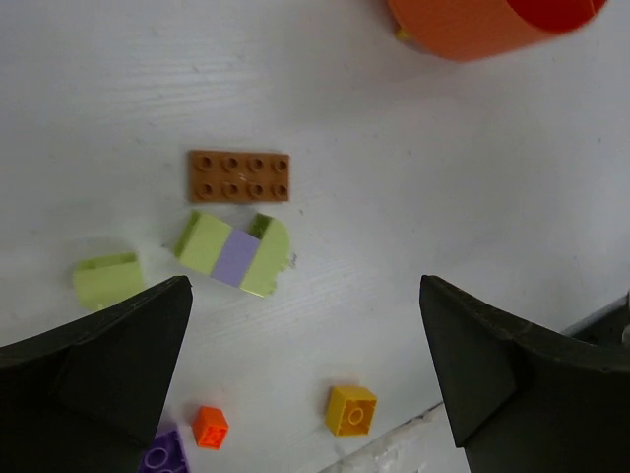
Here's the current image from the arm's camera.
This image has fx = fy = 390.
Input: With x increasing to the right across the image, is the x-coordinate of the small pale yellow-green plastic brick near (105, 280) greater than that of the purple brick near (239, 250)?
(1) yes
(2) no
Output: (2) no
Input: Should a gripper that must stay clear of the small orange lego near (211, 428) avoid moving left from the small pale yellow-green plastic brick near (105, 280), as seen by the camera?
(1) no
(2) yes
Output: (1) no
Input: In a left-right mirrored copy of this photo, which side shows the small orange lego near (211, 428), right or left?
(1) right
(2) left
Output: (1) right
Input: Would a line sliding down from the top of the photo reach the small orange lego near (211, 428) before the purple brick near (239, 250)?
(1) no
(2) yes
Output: (1) no
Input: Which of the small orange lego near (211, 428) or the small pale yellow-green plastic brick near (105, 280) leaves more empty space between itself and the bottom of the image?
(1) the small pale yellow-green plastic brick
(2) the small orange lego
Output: (1) the small pale yellow-green plastic brick
